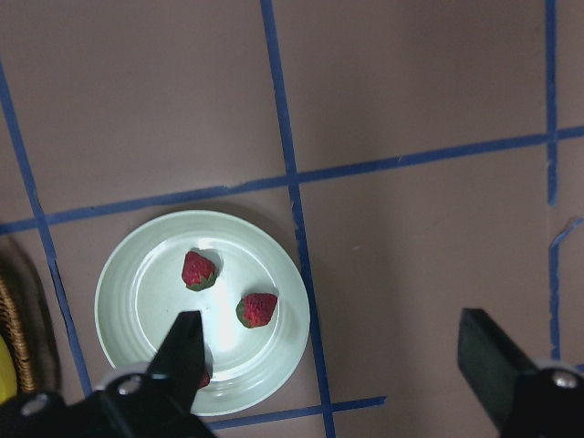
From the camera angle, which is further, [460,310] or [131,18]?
[460,310]

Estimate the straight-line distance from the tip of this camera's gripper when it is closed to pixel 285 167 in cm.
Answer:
24.5

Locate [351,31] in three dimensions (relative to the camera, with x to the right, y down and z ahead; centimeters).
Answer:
(4.5, -15.8, 36.3)

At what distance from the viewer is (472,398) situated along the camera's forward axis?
44.1 cm

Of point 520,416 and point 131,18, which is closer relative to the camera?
point 520,416

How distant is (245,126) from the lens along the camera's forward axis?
380mm

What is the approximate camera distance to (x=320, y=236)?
403mm

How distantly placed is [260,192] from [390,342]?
19.8 cm

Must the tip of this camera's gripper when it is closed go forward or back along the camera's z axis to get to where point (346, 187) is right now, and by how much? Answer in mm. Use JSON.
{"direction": "forward", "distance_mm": 234}

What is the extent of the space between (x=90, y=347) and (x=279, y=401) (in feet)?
0.646

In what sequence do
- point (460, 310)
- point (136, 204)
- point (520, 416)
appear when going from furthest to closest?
point (460, 310)
point (136, 204)
point (520, 416)

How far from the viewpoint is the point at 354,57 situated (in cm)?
36.8

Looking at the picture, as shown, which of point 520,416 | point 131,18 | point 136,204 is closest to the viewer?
point 520,416

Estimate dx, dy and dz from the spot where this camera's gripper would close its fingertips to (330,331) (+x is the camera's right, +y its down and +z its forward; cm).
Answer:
(2.0, 7.5, 26.4)

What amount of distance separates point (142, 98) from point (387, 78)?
214 millimetres

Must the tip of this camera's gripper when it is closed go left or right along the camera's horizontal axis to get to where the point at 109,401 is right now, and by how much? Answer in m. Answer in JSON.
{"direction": "left", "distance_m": 0.053}

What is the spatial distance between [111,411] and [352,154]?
0.323m

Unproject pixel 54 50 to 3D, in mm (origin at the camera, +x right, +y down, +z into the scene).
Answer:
(-210, -142, 364)

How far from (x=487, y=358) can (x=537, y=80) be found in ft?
1.105

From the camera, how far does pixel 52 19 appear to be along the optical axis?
0.358 metres

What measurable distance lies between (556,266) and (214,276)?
32.7 centimetres

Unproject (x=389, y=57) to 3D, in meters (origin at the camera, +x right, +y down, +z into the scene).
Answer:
(0.077, -0.137, 0.369)

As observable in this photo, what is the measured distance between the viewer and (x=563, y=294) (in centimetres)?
41.9

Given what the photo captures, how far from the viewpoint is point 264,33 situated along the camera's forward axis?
36.3cm

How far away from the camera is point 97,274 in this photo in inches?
16.04

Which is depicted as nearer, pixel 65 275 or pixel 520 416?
pixel 520 416

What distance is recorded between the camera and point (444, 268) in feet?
1.349
